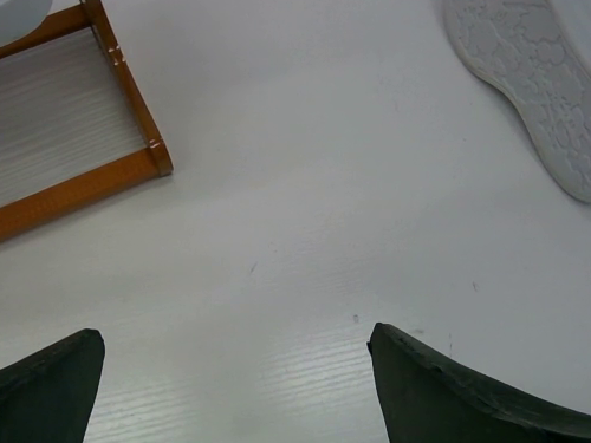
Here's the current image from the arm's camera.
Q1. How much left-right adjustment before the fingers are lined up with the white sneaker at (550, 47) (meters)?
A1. right by 0.221 m

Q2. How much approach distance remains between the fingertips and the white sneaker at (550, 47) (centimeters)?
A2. 25.8 cm

